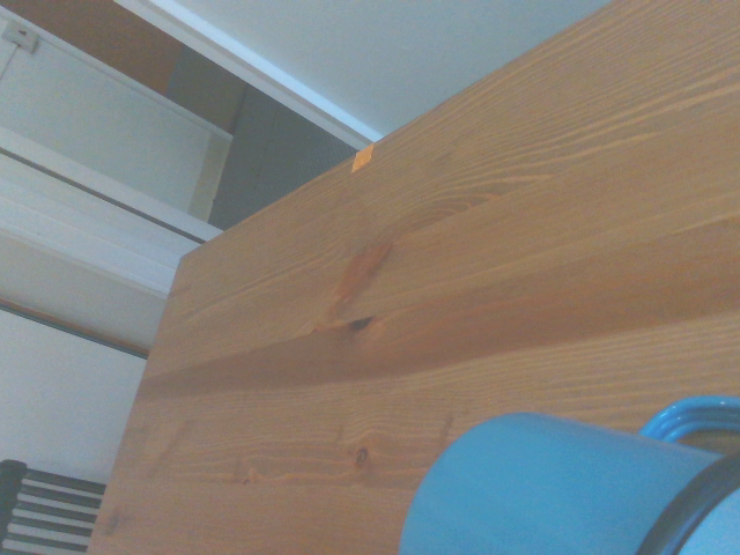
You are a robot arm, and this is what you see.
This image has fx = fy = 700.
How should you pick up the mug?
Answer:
Grip it by its handle or around its body, keeping it upright in case there is something inside.
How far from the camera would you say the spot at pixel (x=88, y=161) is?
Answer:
The range from the camera to the spot at pixel (x=88, y=161) is 299.8 centimetres.
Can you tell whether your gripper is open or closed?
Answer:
No, the gripper isn't visible
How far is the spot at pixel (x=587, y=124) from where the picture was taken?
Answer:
In camera coordinates, the spot at pixel (x=587, y=124) has a depth of 30.3 centimetres.
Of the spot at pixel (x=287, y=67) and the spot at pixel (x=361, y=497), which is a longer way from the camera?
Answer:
In terms of distance to the camera, between the spot at pixel (x=287, y=67) and the spot at pixel (x=361, y=497) the larger belongs to the spot at pixel (x=287, y=67).
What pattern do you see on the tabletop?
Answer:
It has a natural wood grain with a few dark knots.
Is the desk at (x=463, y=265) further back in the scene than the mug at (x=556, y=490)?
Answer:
Yes.
